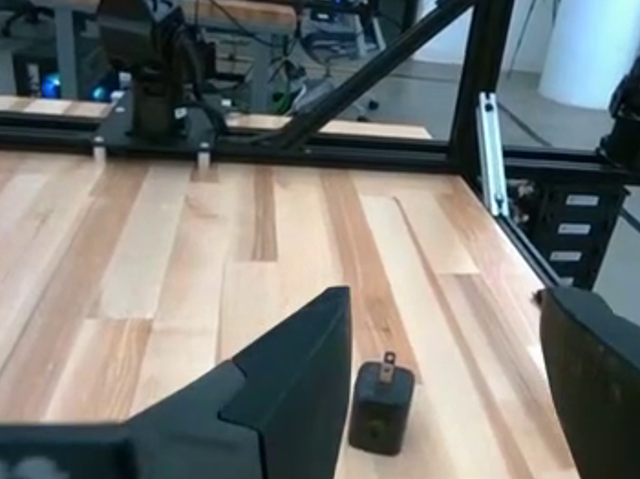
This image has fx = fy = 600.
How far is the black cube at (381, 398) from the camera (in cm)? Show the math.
Actual size ~ 5.7 cm
Edges: (371, 453), (391, 352)
Size in the image = sqrt((391 - 371)**2 + (453 - 352)**2) = 103 px
Depth = focal length * actual size / size in the image = 600 * 5.7 / 103 = 33.2 cm
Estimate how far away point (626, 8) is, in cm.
387.6
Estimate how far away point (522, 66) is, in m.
4.824
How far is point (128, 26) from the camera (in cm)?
57.1
